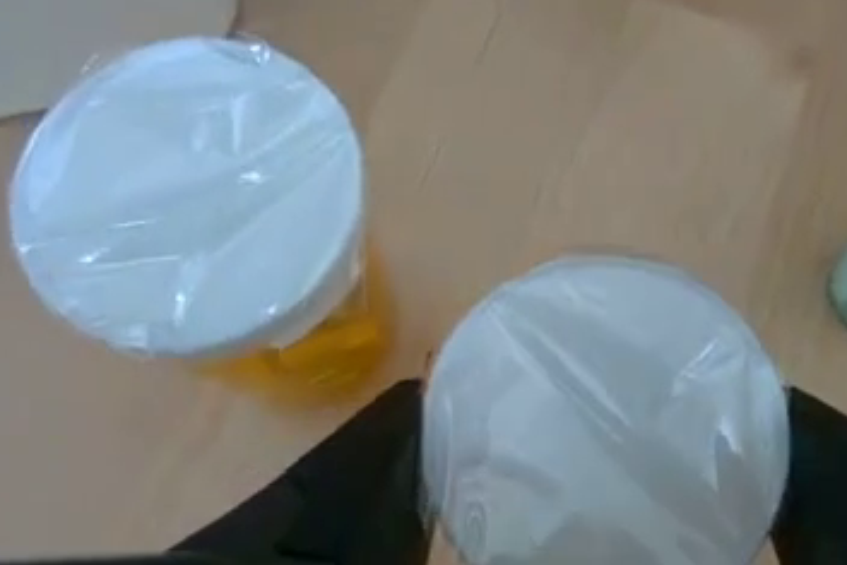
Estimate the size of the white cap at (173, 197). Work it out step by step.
True span ≈ 4.5 cm
Edges: (10, 197), (362, 197)
Span in pixels = 362 - 10 = 352 px
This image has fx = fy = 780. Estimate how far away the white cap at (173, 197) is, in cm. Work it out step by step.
Distance from the camera = focal length * true span / span in pixels = 780 * 4.5 / 352 = 10.0 cm
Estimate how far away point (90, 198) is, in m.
0.10
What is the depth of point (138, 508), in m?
0.15
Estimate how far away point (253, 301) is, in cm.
9.7
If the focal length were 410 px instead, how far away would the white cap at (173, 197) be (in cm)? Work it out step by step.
Distance from the camera = focal length * true span / span in pixels = 410 * 4.5 / 352 = 5.2 cm
